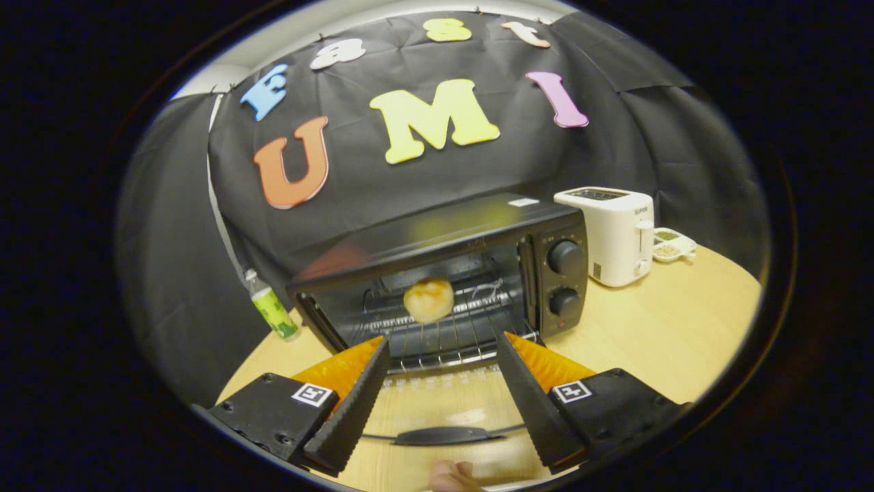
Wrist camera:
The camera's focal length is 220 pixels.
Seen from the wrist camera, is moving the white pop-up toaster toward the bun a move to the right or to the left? left
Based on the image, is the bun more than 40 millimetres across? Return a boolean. True
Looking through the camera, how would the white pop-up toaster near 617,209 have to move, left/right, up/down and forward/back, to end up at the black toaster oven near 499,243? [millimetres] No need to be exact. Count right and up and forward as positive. [-204, -64, -52]
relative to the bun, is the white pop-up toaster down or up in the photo up
